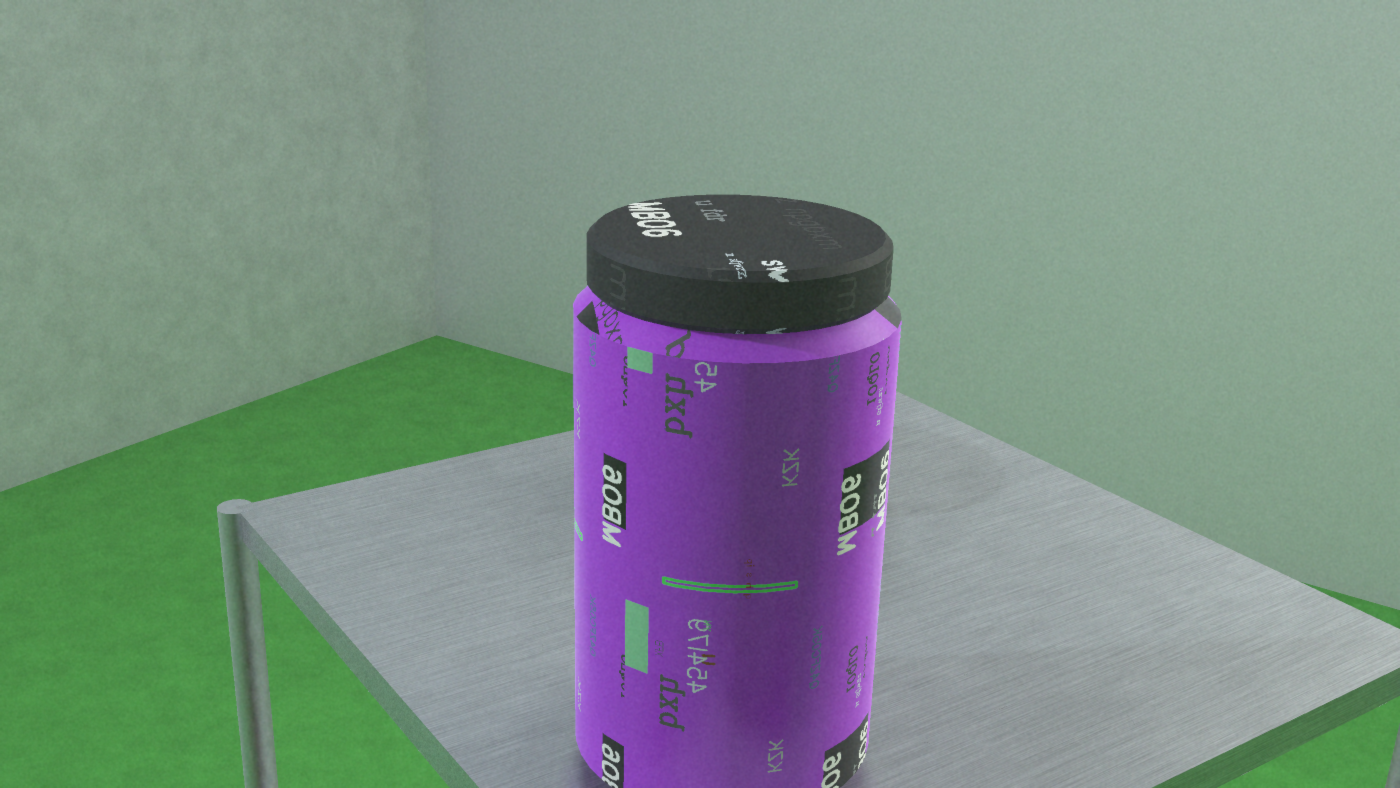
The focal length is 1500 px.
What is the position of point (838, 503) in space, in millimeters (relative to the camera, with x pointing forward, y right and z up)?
(360, 33, -26)

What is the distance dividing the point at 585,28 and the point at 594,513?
3.52 meters

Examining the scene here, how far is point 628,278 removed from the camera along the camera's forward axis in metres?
0.34

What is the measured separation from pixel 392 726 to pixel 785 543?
2301 millimetres

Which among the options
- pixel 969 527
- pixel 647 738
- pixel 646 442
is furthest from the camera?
pixel 969 527

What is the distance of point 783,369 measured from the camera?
33.9cm

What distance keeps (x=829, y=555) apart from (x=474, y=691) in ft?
0.45

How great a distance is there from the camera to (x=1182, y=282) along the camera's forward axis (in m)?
3.06

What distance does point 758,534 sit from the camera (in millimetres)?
354

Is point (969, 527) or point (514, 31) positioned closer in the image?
point (969, 527)

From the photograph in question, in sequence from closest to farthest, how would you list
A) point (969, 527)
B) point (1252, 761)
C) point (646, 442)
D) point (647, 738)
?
point (646, 442) < point (647, 738) < point (1252, 761) < point (969, 527)

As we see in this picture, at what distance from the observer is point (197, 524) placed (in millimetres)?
3212

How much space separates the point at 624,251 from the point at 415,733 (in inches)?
6.77

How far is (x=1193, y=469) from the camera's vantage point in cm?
316.4

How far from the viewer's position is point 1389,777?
50.2 cm

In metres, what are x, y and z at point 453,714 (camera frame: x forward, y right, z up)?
(0.434, -0.071, -0.093)

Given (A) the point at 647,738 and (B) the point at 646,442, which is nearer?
(B) the point at 646,442

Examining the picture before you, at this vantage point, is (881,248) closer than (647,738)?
Yes

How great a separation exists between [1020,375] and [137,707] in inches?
76.07

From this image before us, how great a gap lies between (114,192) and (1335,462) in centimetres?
269.4

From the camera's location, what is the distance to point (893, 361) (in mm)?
365

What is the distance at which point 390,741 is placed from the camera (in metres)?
2.49

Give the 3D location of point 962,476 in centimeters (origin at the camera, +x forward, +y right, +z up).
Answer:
(60.0, 10.5, -3.3)
